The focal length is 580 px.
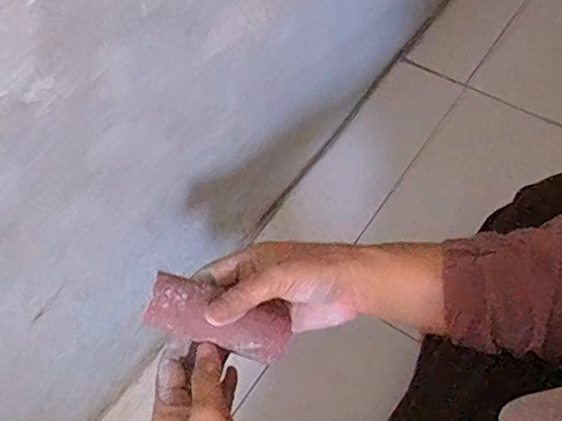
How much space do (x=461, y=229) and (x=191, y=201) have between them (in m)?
0.69

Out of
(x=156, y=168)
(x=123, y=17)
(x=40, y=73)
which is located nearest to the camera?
(x=40, y=73)

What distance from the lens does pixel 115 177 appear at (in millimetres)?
419

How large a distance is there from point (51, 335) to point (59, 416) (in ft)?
0.38

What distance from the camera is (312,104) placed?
69.2 centimetres

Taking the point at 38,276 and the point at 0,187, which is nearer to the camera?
the point at 0,187

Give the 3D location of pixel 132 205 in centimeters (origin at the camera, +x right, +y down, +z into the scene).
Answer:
(-11.8, -0.4, 45.6)

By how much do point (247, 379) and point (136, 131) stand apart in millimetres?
211

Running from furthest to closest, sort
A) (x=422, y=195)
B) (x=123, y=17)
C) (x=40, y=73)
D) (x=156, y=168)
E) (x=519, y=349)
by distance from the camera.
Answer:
1. (x=422, y=195)
2. (x=156, y=168)
3. (x=519, y=349)
4. (x=123, y=17)
5. (x=40, y=73)

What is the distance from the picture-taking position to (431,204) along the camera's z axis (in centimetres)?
107.8

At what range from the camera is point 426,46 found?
33.76 inches

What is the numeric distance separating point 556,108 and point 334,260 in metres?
0.57

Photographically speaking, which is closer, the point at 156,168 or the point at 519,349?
the point at 519,349

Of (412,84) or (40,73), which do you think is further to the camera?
(412,84)

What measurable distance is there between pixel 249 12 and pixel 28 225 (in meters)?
0.24

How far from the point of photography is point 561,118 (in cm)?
82.0

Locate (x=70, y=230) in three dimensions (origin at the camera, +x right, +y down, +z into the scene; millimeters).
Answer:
(-147, 14, 404)

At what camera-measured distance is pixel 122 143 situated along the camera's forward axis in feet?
1.33

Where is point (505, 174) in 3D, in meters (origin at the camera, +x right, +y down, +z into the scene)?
(0.373, -0.060, 0.958)

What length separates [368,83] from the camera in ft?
2.48

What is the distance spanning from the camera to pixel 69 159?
364 mm

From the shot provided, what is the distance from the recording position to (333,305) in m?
0.42

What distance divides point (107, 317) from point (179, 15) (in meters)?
0.27
